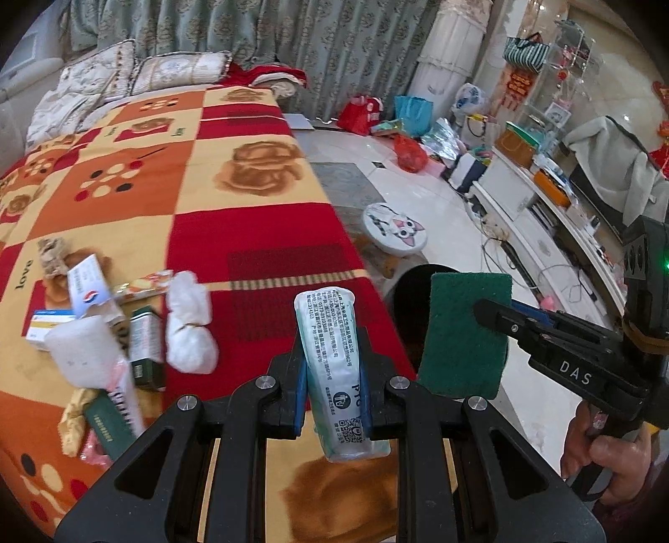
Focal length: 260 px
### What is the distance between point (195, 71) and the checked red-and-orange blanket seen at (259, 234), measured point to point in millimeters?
roughly 1467 mm

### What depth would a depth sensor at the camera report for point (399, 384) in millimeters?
roughly 76 mm

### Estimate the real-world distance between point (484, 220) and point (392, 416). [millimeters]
roughly 1778 mm

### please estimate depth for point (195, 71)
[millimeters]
roughly 978 mm

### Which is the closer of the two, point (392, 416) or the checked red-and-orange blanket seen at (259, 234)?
point (392, 416)

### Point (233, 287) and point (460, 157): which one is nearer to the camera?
point (233, 287)

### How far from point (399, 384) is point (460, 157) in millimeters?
roughly 2002 mm

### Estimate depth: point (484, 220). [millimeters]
roughly 1478 mm

